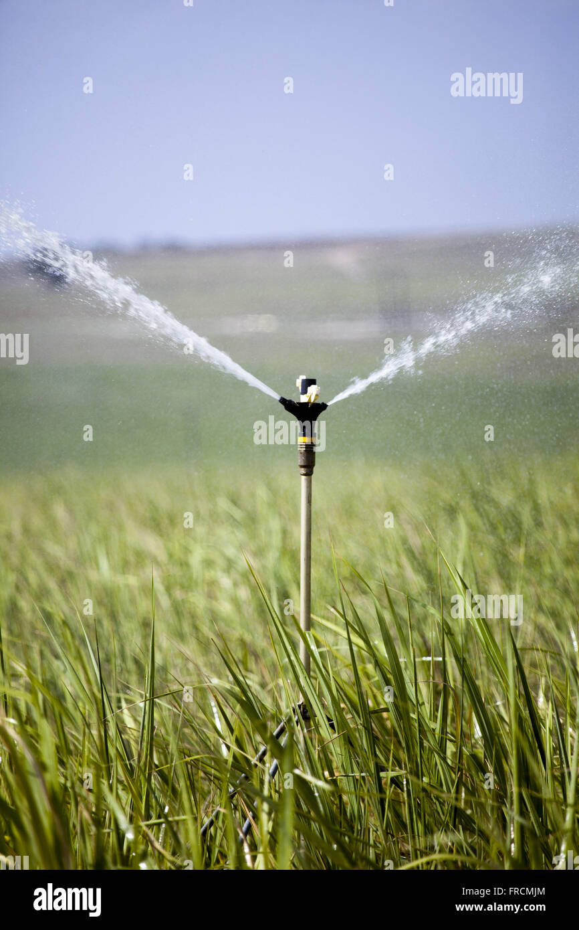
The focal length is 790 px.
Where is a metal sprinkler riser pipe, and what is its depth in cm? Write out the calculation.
Pixel: (305, 470)
Opposite edges: (302, 698), (305, 378)
Apparent span = √((305 - 302)² + (698 - 378)²) = 320 px
Actual span ≈ 53.5 cm
Depth = focal length × actual span / apparent span = 790 × 53.5 / 320 = 132.1 cm
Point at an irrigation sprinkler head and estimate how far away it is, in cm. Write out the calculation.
Pixel: (306, 420)
Opposite edges: (304, 375), (307, 474)
Apparent span = √((307 - 304)² + (474 - 375)²) = 99 px
Actual span ≈ 16.4 cm
Depth = focal length × actual span / apparent span = 790 × 16.4 / 99 = 130.9 cm
